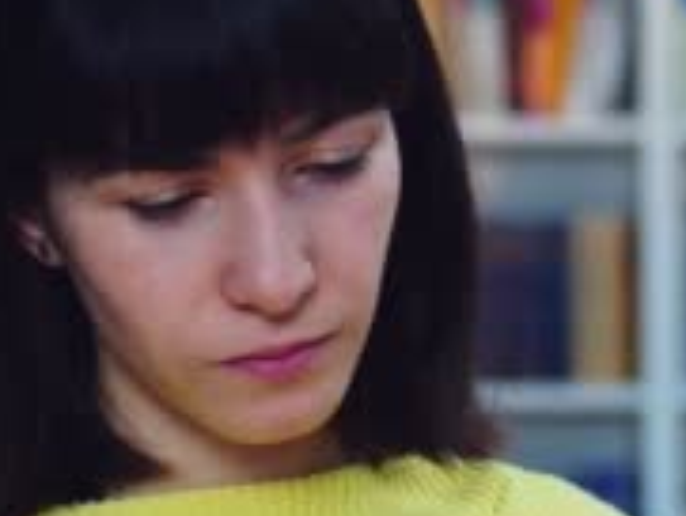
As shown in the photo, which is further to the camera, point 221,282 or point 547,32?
point 547,32

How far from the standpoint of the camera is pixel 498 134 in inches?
190

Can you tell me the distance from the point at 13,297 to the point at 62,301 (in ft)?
0.09

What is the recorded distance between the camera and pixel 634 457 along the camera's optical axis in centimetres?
497

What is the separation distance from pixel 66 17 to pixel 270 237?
11cm

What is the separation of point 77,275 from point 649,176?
349 cm

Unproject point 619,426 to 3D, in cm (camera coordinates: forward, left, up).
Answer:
(498, -37, -22)

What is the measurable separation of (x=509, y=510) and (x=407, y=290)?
0.10 meters

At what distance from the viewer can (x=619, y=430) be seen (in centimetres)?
498

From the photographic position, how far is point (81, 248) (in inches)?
53.7

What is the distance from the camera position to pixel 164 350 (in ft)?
4.46

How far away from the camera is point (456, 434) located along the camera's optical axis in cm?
153

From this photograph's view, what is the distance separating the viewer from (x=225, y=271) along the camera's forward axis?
133 centimetres

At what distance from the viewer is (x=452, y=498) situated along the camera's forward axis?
152 cm

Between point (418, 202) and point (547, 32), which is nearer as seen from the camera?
point (418, 202)

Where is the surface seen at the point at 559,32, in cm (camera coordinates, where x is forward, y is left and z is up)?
(485, -28, 29)

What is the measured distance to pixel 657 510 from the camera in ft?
16.0

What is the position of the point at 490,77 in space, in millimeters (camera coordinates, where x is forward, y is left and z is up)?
(4838, -190, 232)

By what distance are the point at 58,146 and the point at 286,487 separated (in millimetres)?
202

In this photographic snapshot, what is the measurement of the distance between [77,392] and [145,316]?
0.41 feet
